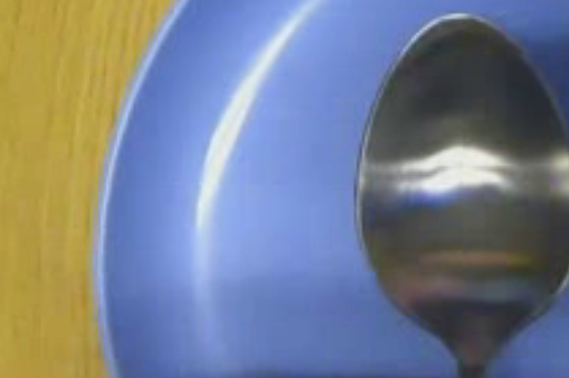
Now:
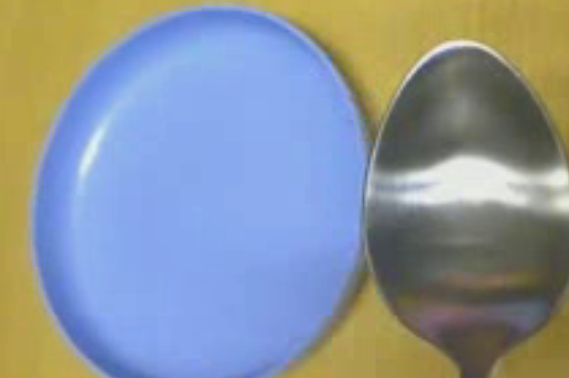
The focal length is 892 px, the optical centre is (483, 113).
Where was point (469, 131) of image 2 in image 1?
moved
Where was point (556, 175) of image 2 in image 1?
moved
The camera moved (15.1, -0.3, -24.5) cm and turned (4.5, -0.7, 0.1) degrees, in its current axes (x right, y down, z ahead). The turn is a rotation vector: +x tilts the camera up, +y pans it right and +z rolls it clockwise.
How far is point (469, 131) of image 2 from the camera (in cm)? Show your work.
Same point in image 1: it moved, so can't triangulate
Estimated depth ≈ 14.3 cm
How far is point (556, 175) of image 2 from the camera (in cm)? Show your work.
Same point in image 1: it moved, so can't triangulate
Estimated depth ≈ 14.3 cm
